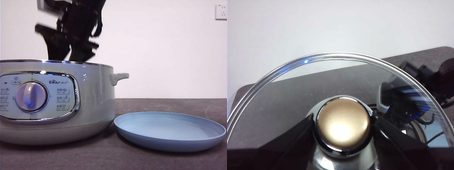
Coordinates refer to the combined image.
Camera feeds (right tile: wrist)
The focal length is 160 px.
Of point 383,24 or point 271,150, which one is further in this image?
point 383,24

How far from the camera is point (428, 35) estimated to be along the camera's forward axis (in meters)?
1.066

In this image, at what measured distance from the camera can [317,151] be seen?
11.7 centimetres

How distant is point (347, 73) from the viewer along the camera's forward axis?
926 millimetres

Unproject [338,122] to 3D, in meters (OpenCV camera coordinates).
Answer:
(-0.003, 0.025, 0.105)

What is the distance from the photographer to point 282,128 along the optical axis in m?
0.645

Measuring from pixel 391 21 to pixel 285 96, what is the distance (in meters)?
0.710

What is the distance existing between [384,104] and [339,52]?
0.182 meters

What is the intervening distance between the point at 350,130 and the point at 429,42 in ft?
3.949

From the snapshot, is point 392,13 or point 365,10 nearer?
point 365,10

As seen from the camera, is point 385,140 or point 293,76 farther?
point 293,76

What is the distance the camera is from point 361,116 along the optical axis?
0.108m

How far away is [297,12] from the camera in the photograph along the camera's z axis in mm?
751

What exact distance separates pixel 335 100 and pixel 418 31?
1.087 m

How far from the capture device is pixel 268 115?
0.702m

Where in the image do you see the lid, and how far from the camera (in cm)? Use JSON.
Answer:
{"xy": [344, 71], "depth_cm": 95.1}

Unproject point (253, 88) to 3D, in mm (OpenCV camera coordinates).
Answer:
(-93, 3, 169)

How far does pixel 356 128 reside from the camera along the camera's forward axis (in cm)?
10.4
